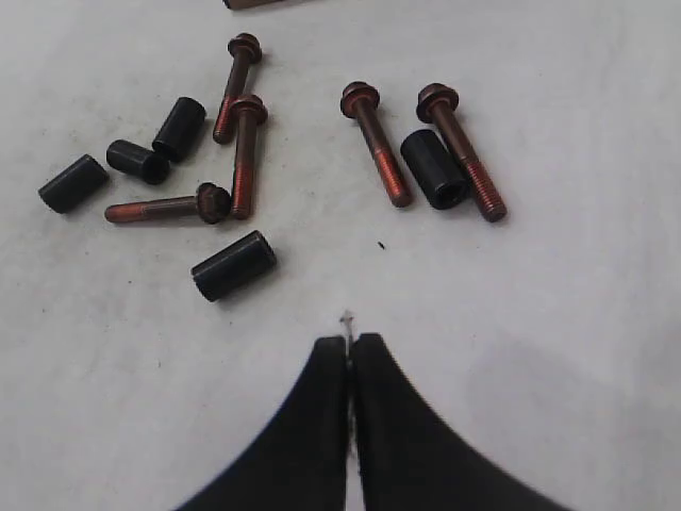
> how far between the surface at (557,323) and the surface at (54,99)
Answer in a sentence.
The segment joining the surface at (557,323) and the surface at (54,99) has a length of 35.5 cm.
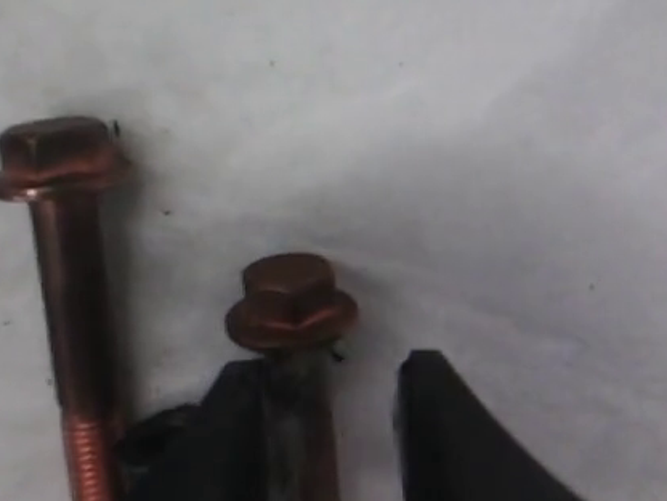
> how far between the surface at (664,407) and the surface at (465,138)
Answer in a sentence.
The segment joining the surface at (664,407) and the surface at (465,138) has a length of 5.4 cm.
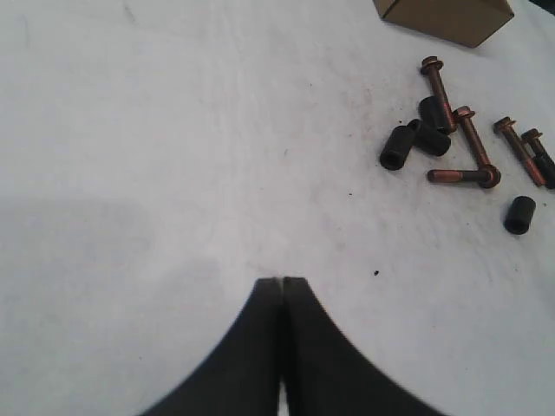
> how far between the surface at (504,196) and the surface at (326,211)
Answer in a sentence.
The segment joining the surface at (504,196) and the surface at (326,211) has a length of 19.9 cm.
